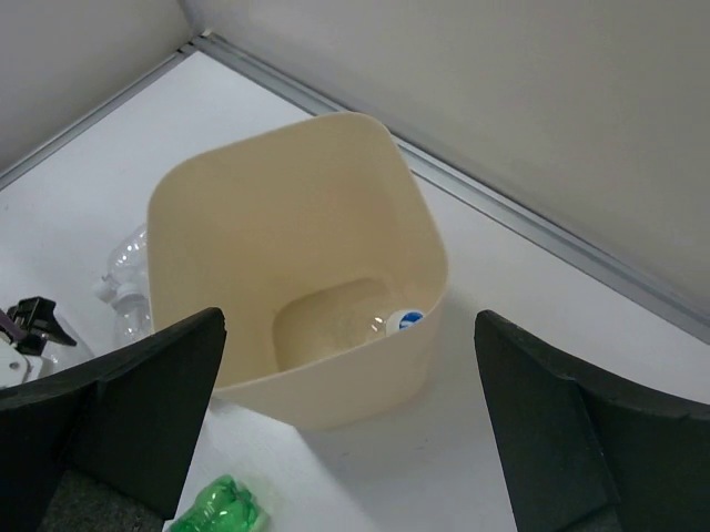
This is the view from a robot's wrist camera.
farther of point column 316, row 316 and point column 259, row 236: point column 316, row 316
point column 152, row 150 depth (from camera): 29.6 inches
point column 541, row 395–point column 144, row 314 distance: 22.9 inches
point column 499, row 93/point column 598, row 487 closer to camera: point column 598, row 487
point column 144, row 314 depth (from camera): 22.5 inches
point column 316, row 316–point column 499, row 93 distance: 13.7 inches
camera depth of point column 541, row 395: 3.6 inches
